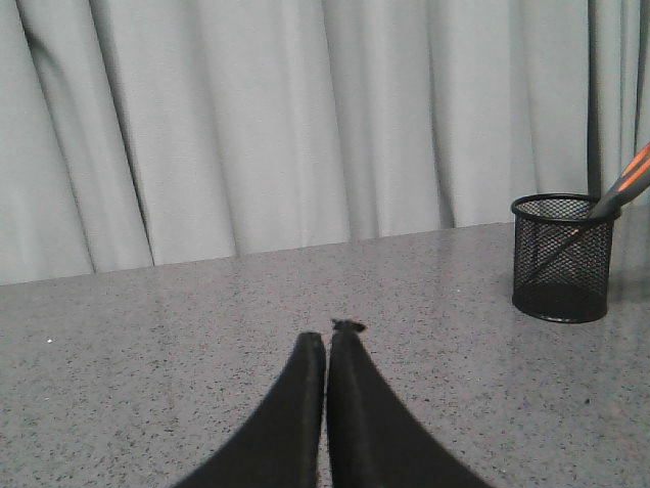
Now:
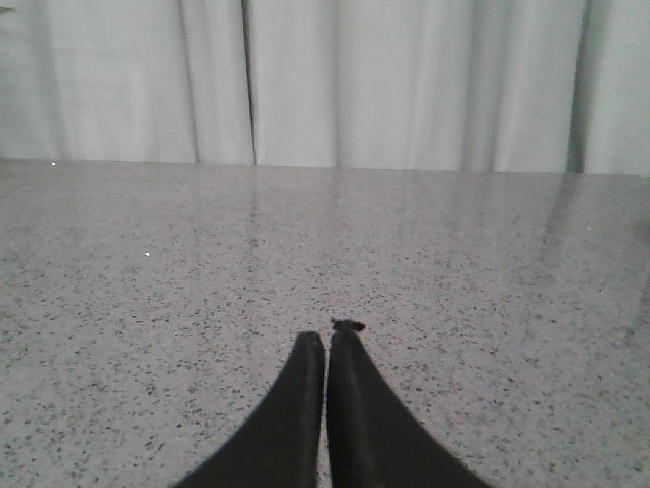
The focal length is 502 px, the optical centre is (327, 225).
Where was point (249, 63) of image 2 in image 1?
[135, 172]
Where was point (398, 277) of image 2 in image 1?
hidden
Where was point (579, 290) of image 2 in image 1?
[450, 357]
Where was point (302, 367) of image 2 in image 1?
on the gripper
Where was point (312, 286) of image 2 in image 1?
[213, 402]
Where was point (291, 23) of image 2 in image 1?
[170, 132]
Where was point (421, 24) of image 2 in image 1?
[292, 119]
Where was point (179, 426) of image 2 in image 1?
out of view
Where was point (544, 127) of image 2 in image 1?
[415, 192]
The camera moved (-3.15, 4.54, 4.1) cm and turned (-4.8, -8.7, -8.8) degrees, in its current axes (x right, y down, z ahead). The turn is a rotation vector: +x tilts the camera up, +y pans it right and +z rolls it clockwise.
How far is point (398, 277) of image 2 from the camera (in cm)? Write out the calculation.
Same point in image 1: hidden, so can't triangulate
Estimated depth ≈ 36.6 cm
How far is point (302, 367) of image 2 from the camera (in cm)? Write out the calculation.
Same point in image 1: it moves with the camera, so can't triangulate
Estimated depth ≈ 9.3 cm
